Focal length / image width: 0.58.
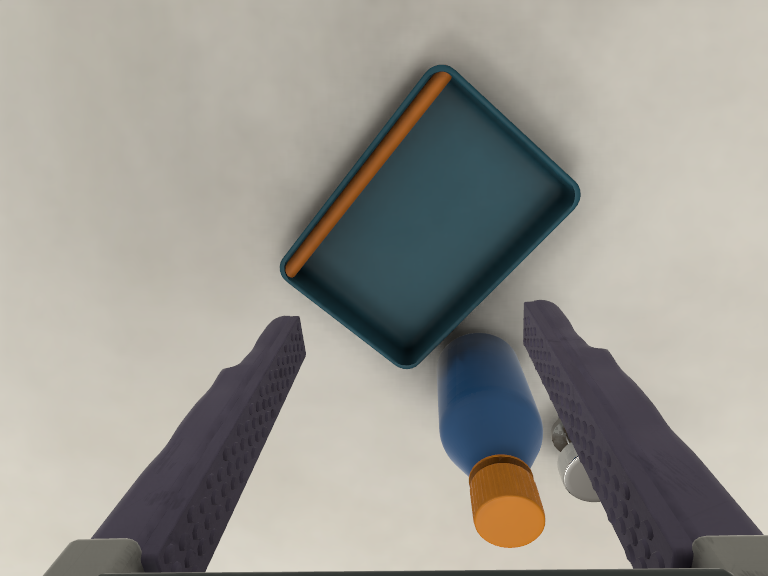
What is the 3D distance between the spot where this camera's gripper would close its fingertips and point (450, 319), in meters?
0.10

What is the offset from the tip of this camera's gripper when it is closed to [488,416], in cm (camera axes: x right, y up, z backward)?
(3.9, -4.5, -4.4)

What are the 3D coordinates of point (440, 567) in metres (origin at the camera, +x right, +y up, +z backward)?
(0.044, -0.220, -0.355)

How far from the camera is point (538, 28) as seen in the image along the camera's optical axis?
0.735 feet

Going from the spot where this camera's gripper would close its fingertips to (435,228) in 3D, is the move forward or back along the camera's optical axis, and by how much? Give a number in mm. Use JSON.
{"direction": "forward", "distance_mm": 93}

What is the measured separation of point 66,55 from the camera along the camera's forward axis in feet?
0.81

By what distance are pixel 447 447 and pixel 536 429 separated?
0.144ft

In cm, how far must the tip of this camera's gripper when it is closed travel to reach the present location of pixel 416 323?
11.5

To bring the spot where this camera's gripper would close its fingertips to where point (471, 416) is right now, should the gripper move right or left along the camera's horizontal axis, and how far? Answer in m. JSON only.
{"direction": "right", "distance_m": 0.032}

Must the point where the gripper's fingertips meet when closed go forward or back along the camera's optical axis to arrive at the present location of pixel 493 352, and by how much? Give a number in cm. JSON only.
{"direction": "forward", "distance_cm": 8.9}

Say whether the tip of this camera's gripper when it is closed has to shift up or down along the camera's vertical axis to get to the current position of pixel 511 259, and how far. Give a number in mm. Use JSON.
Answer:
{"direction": "up", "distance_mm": 31}

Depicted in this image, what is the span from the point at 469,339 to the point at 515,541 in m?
0.12

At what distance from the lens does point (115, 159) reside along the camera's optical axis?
0.27m

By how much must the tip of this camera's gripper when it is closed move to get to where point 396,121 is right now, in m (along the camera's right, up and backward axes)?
(-0.004, 0.099, -0.059)

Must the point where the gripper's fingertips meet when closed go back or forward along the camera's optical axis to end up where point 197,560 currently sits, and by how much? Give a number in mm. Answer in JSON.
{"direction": "back", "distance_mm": 80}

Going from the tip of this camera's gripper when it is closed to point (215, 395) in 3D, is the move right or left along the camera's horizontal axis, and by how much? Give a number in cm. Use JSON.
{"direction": "left", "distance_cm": 5.4}

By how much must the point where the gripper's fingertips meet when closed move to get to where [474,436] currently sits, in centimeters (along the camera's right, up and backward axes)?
(3.2, -5.3, -4.1)

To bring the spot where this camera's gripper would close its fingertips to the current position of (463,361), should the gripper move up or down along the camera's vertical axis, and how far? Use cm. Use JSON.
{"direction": "down", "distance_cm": 2.6}

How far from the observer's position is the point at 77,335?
0.31 m
